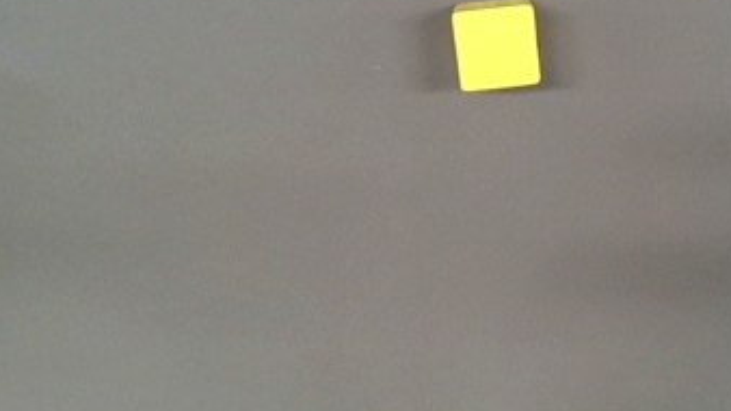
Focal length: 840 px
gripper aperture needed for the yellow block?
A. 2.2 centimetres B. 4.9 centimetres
B. 4.9 centimetres
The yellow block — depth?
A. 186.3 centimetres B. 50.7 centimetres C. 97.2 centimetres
B. 50.7 centimetres
